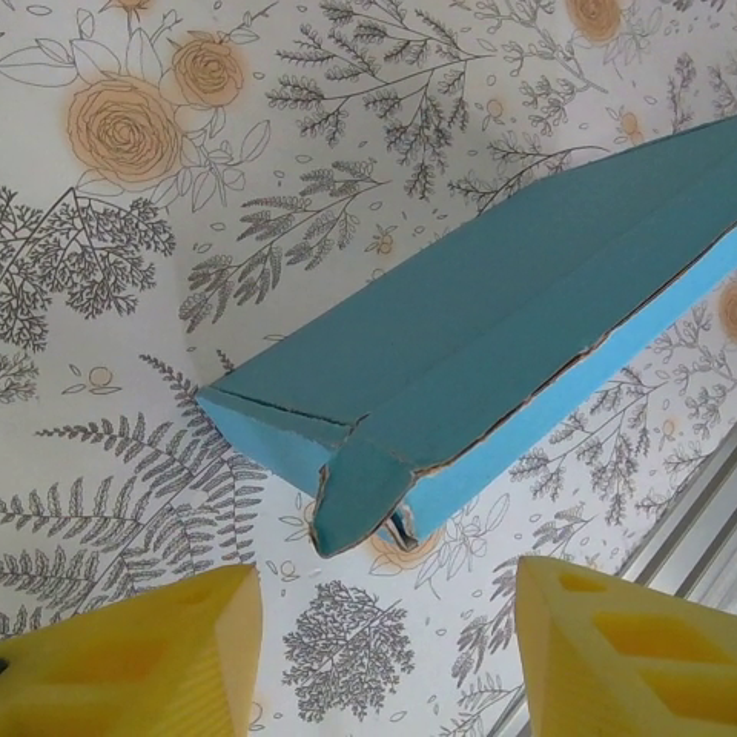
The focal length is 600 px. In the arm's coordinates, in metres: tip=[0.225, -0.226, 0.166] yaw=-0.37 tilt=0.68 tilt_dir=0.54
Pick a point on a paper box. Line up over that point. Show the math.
Paper box: at (396, 403)
Spot straight below the gripper: (209, 484)
Offset right in the picture ≈ 0.013 m
Offset up in the picture ≈ 0.029 m
Picture right, in the arm's axes = (cos(yaw), sin(yaw)) = (cos(-0.37), sin(-0.37)) = (0.932, -0.362)
Picture up, in the arm's axes = (-sin(yaw), cos(yaw)) = (0.362, 0.932)
Move = offset right × picture right + offset up × picture up = 0.013 × (0.932, -0.362) + 0.029 × (0.362, 0.932) = (0.023, 0.022) m
Goal = tip + move = (0.225, -0.226) + (0.023, 0.022) = (0.248, -0.204) m
Distance to move = √(0.023² + 0.022²) = 0.032 m
Lined up already (within 0.02 m)? 0.032 ≥ 0.02, so no
